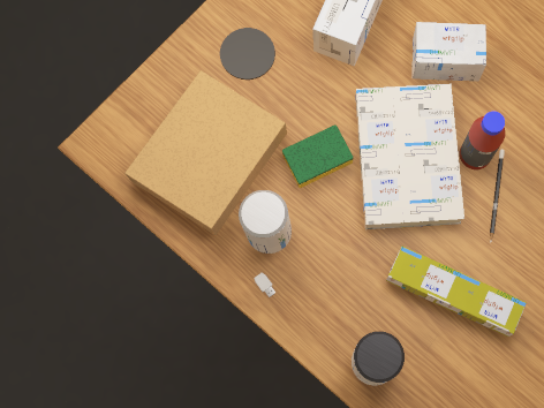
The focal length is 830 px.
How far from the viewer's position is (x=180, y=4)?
2.283 m

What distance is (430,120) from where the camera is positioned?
4.019ft

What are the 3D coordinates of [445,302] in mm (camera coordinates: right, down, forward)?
(244, 139, 1150)

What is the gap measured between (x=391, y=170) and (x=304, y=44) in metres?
0.252

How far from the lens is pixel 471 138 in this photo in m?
1.143

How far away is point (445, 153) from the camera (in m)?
1.211

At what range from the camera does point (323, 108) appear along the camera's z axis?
50.20 inches

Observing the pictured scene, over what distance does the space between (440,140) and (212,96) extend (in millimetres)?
343

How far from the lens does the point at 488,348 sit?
46.05 inches

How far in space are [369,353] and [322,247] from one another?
0.213 metres

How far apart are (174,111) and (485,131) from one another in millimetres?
452

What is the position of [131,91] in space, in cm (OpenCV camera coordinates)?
(-21.2, -17.2, 130.1)

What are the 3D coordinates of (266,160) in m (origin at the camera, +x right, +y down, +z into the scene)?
(-0.007, -0.065, 1.253)

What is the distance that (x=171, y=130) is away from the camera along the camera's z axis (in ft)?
4.037

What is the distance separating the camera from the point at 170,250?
2118mm

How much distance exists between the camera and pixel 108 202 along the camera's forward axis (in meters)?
2.160

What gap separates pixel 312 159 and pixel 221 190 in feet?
0.465
